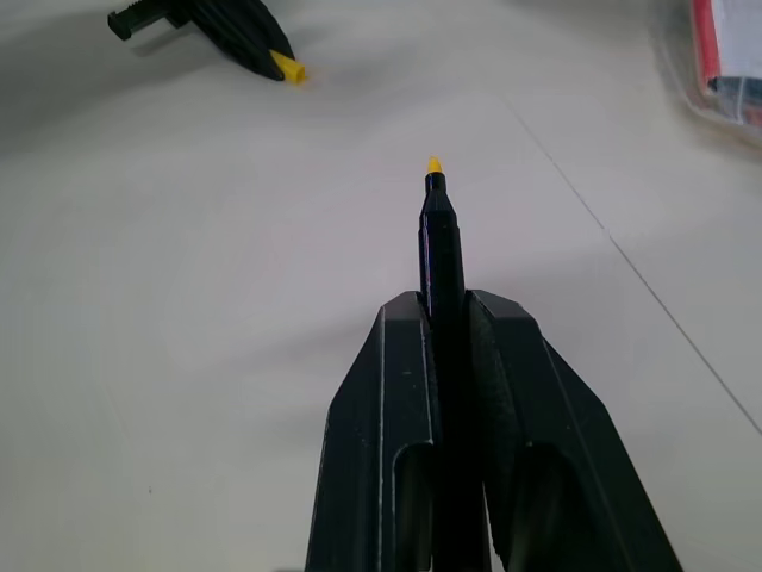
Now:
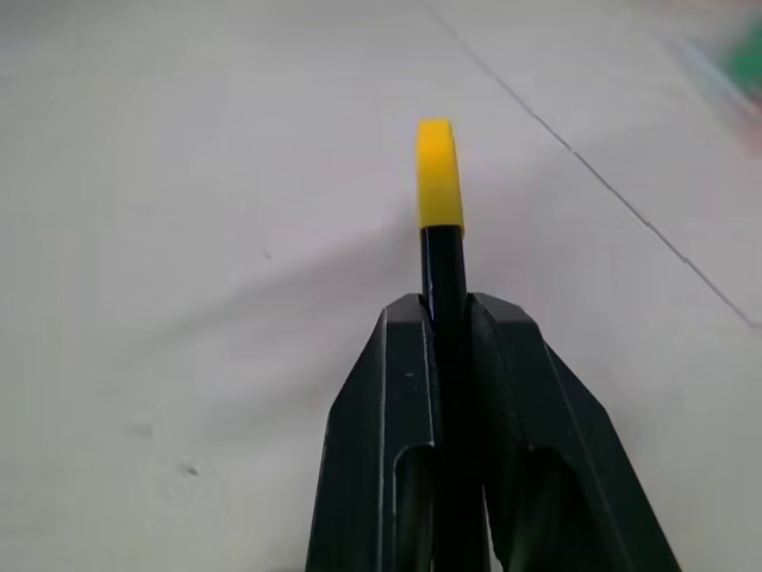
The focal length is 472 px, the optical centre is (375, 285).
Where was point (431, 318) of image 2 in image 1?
on the gripper
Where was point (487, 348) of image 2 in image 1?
on the gripper
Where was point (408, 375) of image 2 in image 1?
on the gripper
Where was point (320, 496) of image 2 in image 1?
on the gripper
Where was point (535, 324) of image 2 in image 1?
on the gripper
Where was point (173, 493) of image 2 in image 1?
out of view
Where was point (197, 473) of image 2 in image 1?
out of view
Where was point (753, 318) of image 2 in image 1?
out of view
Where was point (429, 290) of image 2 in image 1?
on the gripper
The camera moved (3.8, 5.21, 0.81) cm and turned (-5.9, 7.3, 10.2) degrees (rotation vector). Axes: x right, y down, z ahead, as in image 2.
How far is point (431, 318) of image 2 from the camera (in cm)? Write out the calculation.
Match in image 1: it moves with the camera, so can't triangulate
Depth ~ 9.1 cm
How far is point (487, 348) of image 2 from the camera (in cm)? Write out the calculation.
Match in image 1: it moves with the camera, so can't triangulate
Depth ~ 7.5 cm
